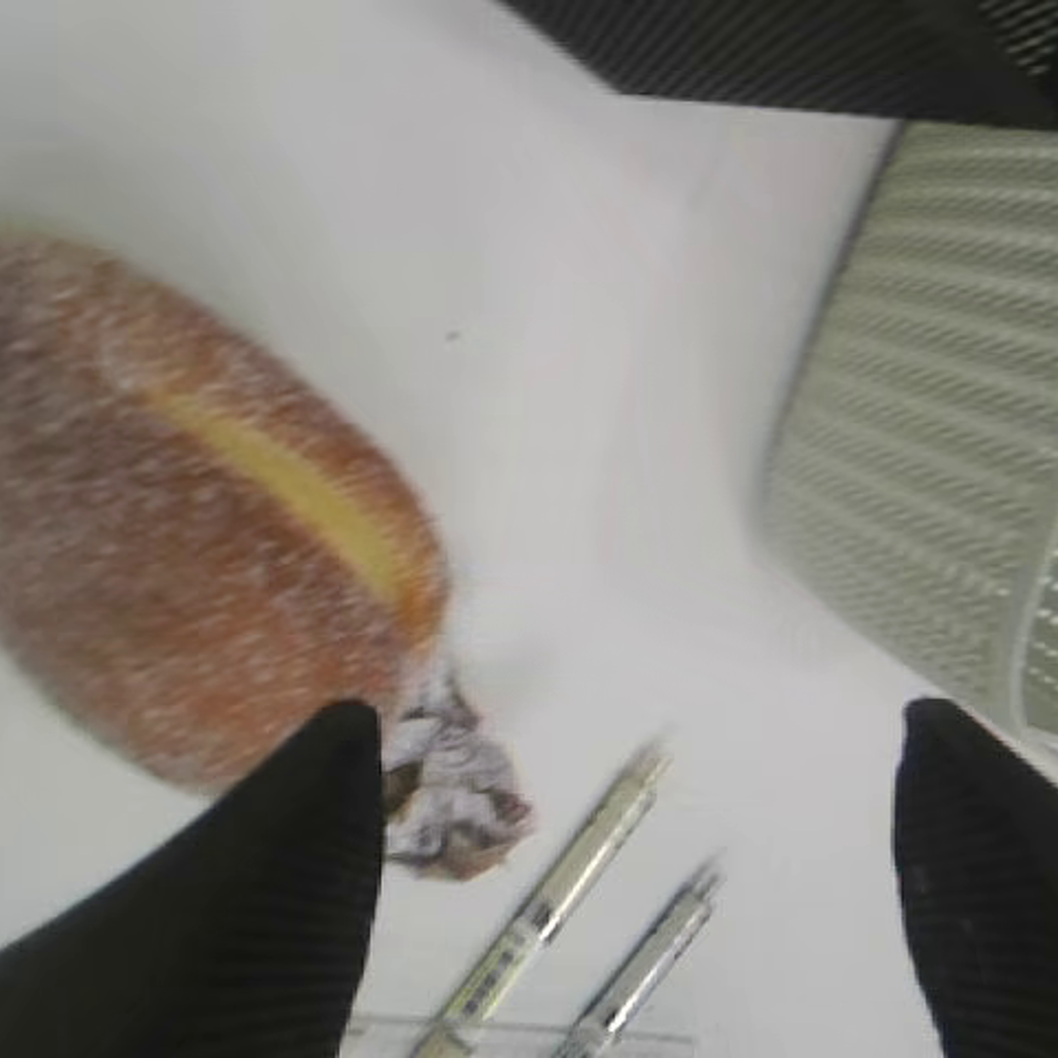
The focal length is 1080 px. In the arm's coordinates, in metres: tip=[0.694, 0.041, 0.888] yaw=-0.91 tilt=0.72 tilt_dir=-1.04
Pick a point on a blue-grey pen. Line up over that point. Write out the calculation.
Blue-grey pen: at (682, 920)
Spot straight below the gripper: (369, 563)
Offset right in the image ~ 0.112 m
Offset up in the image ~ -0.188 m
Image right, in the arm's axes = (cos(yaw), sin(yaw)) = (cos(-0.91), sin(-0.91)) = (0.614, -0.790)
Image up, in the arm's axes = (-sin(yaw), cos(yaw)) = (0.790, 0.614)
Move = offset right * image right + offset up * image up = 0.112 * (0.614, -0.790) + (-0.188) * (0.790, 0.614) = (-0.080, -0.204) m
Goal = tip + move = (0.694, 0.041) + (-0.080, -0.204) = (0.614, -0.163) m
Distance to move = sqrt((-0.080)**2 + (-0.204)**2) = 0.219 m
Lined up before the move (within 0.02 m)? 0.219 >= 0.02, so no
